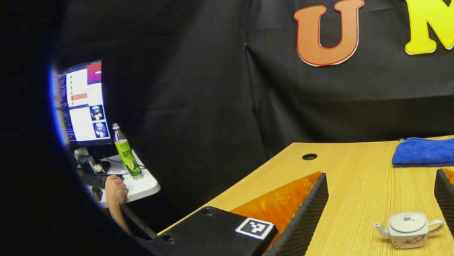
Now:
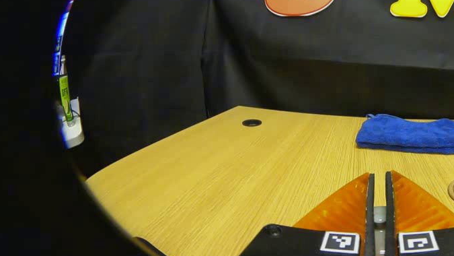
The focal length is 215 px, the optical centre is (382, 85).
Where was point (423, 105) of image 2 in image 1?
[445, 125]
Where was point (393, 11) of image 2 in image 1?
[407, 50]
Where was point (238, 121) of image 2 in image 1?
[298, 156]
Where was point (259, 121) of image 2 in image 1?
[315, 154]
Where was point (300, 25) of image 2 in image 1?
[333, 72]
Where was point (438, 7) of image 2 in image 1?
[445, 41]
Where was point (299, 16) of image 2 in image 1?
[331, 65]
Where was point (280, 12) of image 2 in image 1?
[314, 63]
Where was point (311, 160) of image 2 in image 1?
[362, 180]
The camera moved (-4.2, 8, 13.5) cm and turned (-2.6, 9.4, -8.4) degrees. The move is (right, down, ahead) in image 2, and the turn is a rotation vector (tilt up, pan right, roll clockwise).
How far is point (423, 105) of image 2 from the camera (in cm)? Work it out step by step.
Same point in image 1: (445, 125)
Lens distortion: too large to triangulate
Depth ≈ 62.1 cm
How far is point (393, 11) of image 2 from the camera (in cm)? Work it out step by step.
Same point in image 1: (407, 50)
Lens distortion: too large to triangulate
Depth ≈ 59.1 cm
